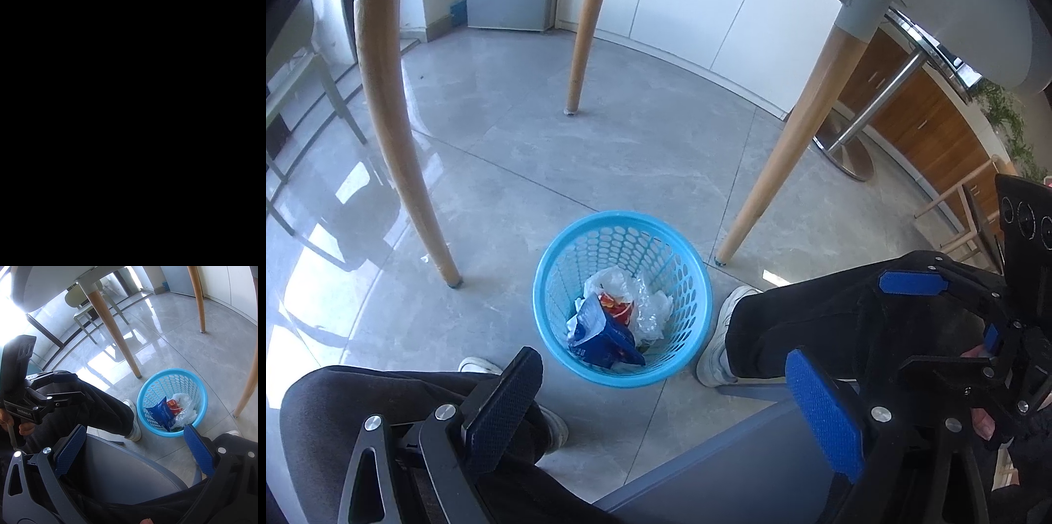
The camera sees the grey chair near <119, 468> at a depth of 0.206m.
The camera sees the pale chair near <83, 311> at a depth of 0.976m.
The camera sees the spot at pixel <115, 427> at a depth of 0.522m.
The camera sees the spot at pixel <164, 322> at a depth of 0.981m.
